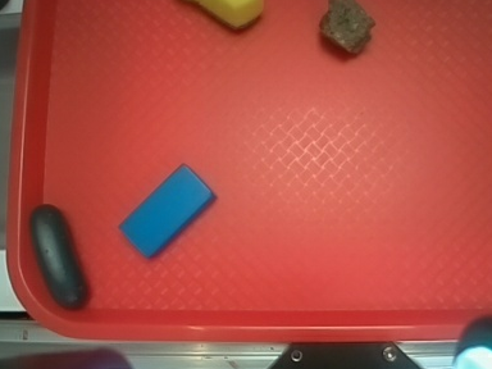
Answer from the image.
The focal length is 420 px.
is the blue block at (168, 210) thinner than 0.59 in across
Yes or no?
No
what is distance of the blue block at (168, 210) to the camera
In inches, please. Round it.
12 in
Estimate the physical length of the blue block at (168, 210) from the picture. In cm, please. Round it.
7 cm
